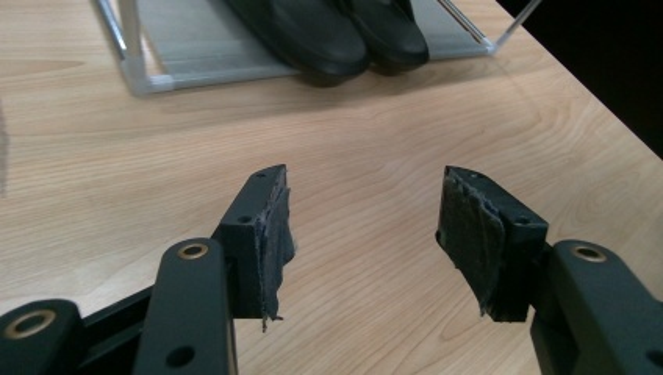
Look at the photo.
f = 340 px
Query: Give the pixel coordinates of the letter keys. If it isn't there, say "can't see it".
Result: can't see it
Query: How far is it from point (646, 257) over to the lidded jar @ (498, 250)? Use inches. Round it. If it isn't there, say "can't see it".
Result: can't see it
